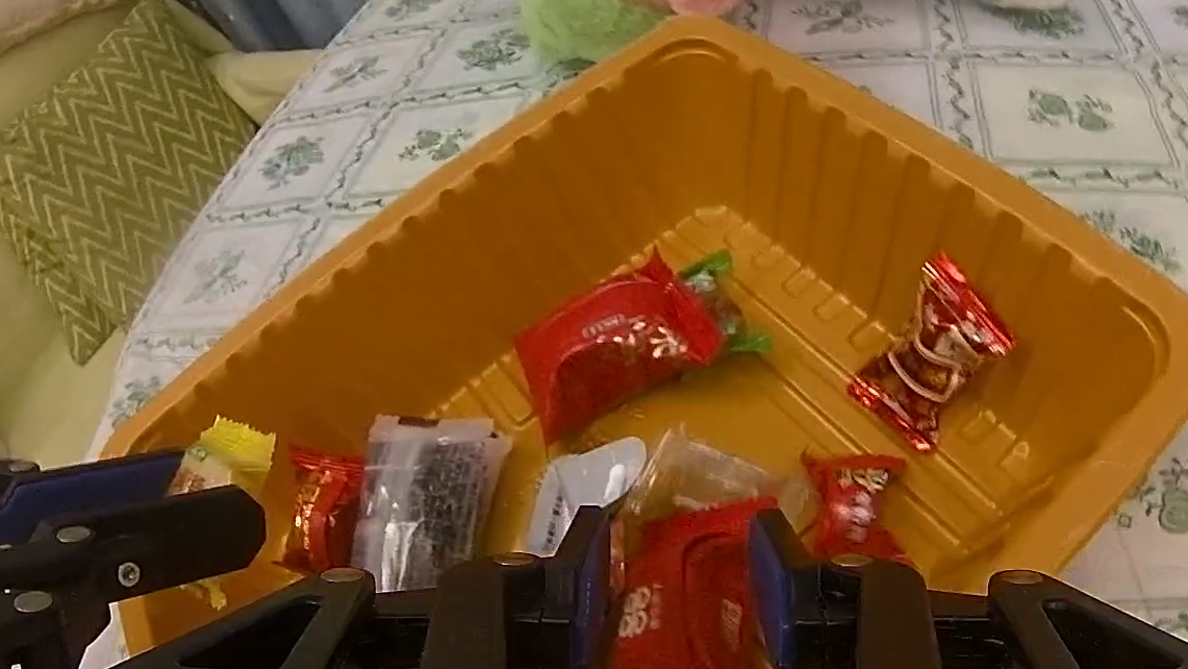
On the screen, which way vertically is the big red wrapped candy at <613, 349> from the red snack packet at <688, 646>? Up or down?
up
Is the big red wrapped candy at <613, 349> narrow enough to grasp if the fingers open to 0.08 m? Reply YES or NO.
YES
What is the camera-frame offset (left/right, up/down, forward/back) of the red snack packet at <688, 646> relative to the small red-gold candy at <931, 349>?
0.069 m to the left / 0.071 m down / 0.034 m back
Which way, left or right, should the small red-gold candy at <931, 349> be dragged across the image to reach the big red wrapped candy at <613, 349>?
left
